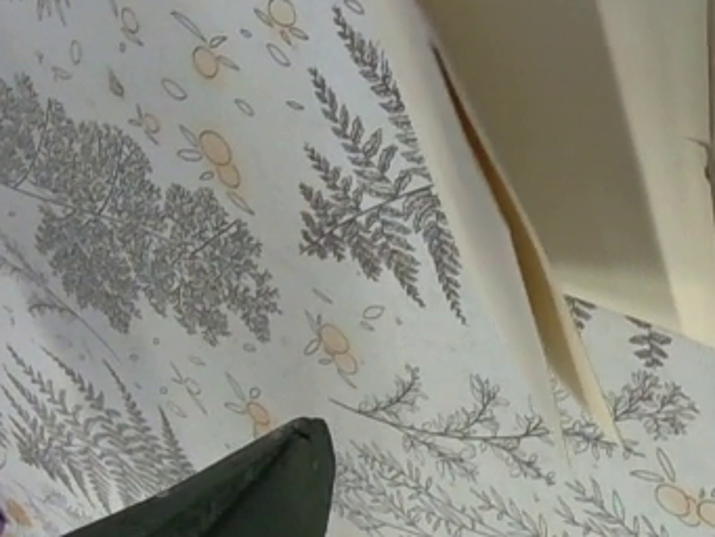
Depth to the spot at pixel [267, 53], please. Answer: about 8.9 inches
Tell me the distance from the viewpoint to the spot at pixel [663, 422]. Answer: about 7.7 inches
Give the range difference of the spot at pixel [518, 489] relative to the spot at pixel [380, 82]. Answer: about 1.4 inches
Estimate how far from the lens the spot at pixel [701, 208] is. Answer: about 5.8 inches
What's the distance from my viewpoint to the spot at pixel [34, 49]? Answer: about 11.5 inches
what depth is the spot at pixel [334, 38] at Answer: about 8.3 inches
How far is it from the spot at pixel [380, 82] over to the spot at pixel [518, 489]? Answer: about 4.5 inches
Judging from the image, how far is the spot at pixel [701, 208] from the spot at pixel [267, 53]? Answer: about 4.6 inches
